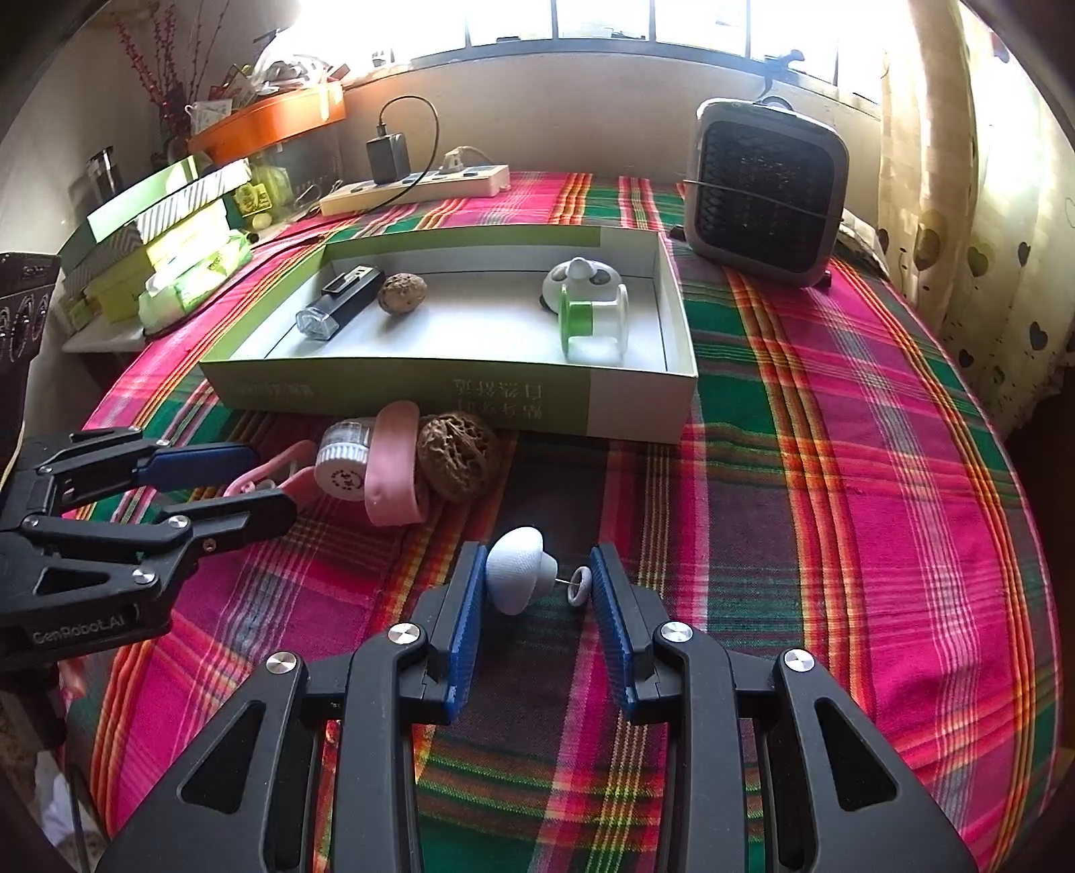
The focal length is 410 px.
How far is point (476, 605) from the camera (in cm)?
9.6
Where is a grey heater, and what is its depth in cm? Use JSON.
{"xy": [766, 195], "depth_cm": 20.6}
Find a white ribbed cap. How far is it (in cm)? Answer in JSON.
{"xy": [343, 464], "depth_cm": 13.3}
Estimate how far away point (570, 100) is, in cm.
43.7
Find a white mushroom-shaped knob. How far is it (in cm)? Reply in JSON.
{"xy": [514, 578], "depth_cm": 10.5}
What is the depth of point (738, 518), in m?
0.14
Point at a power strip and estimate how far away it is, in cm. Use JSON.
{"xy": [417, 189], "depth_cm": 40.8}
